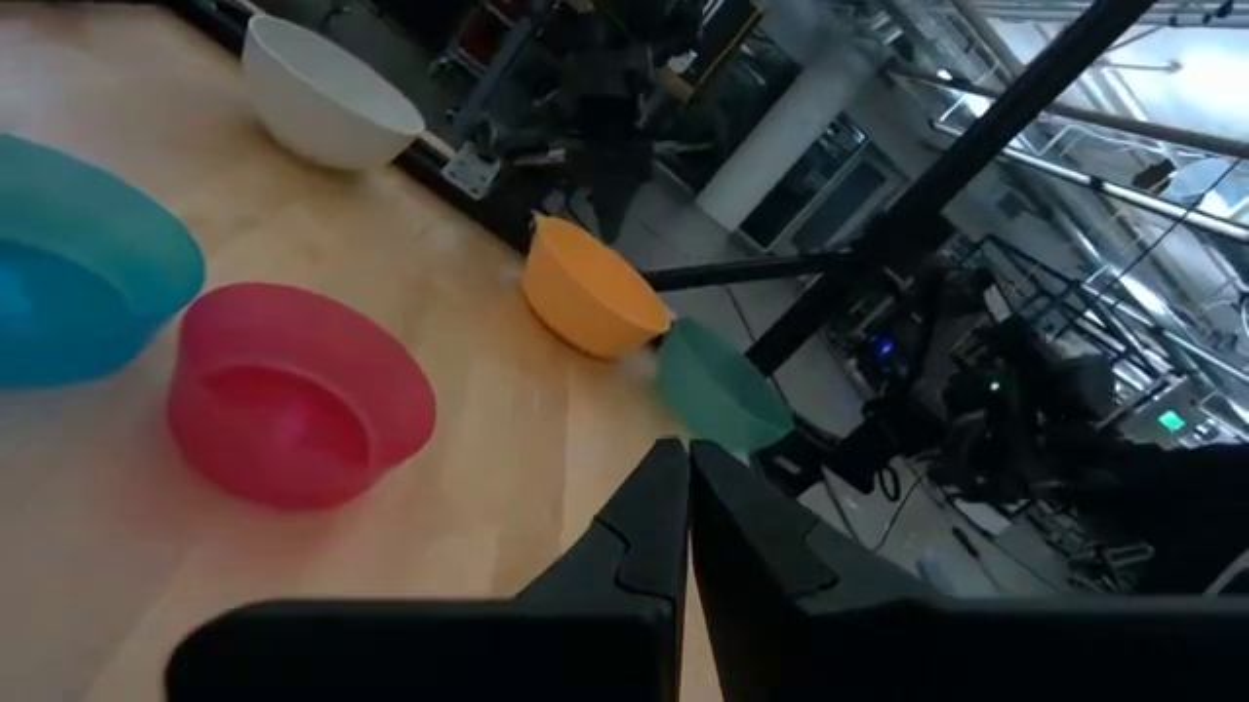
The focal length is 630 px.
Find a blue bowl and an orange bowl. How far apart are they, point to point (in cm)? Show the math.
Blue bowl: at (102, 260), depth ≈ 30.7 cm
Orange bowl: at (592, 299), depth ≈ 58.0 cm
Gap in the image plane ≈ 22.5 cm
Depth gap = 58.0 - 30.7 = 27.3 cm
Distance = sqrt(gap in the image plane^2 + depth gap^2) = sqrt(22.5^2 + 27.3^2) = 35.4 cm
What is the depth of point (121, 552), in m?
0.228
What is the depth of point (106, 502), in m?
0.238
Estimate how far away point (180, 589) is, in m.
0.232
